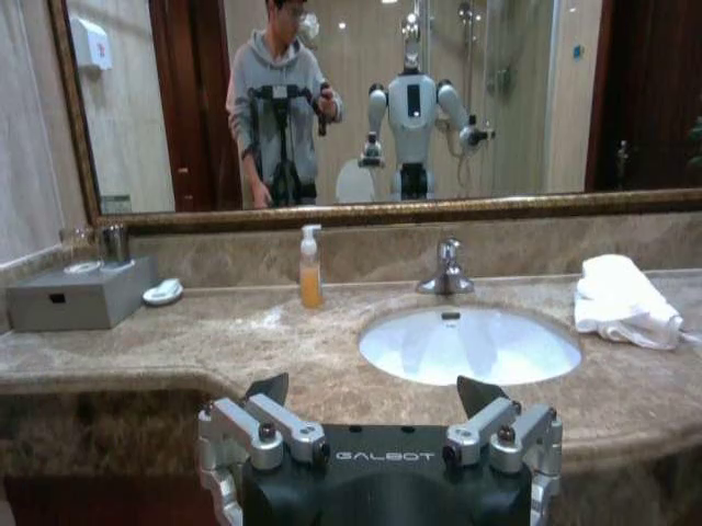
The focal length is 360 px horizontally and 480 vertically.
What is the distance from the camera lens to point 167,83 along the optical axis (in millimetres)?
1675

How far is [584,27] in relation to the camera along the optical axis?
177.1cm

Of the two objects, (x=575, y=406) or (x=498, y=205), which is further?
(x=498, y=205)

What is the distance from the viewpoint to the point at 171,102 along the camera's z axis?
1.744 m

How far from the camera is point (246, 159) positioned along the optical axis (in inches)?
55.94

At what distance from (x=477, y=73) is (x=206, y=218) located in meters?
2.312

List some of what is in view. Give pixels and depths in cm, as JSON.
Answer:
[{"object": "basin", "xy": [471, 343], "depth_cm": 73.7}, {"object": "towel", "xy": [620, 301], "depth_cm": 57.4}]

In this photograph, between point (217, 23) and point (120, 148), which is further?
point (217, 23)

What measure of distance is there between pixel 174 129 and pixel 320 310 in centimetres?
142.3

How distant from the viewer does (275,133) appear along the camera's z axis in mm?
1509

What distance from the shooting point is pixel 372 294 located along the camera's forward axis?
0.789 meters

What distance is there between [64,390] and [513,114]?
2702 millimetres

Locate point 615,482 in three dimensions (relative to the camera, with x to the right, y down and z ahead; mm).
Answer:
(306, 195, 419)

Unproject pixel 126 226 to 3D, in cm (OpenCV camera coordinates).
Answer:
(-55.6, -7.0, 83.8)

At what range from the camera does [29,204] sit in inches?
30.36

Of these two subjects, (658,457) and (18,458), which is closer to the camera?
(658,457)

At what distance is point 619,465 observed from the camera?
1.302 ft

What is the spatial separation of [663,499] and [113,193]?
1284 mm
